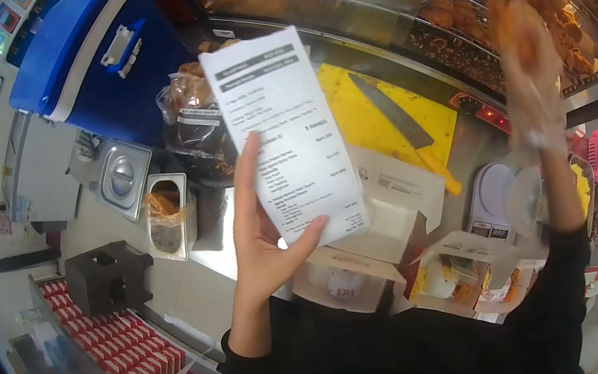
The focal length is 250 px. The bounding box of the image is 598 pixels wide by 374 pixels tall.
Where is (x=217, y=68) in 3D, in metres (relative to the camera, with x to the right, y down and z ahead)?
(-0.065, -0.090, 0.166)

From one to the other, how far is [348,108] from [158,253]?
530mm

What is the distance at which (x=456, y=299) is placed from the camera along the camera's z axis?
0.42 metres

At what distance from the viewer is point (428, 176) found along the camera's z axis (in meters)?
0.36

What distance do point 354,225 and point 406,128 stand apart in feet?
1.19

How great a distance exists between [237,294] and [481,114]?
1.886ft

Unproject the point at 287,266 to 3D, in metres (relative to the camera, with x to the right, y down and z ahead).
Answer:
(-0.011, 0.068, 0.202)

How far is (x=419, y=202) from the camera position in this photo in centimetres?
40.9

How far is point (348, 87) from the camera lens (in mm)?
519

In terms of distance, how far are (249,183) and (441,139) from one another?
47.0 cm

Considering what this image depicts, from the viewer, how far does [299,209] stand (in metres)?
0.20

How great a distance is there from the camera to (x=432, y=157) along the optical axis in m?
0.47

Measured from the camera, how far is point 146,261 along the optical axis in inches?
52.40

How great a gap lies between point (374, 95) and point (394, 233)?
31.3 cm

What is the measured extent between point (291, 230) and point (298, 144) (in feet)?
0.25

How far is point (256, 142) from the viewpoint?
0.18 metres

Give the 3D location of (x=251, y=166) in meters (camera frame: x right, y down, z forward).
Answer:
(-0.036, -0.015, 0.184)

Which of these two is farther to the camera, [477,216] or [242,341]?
[477,216]

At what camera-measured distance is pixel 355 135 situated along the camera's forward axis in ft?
1.68
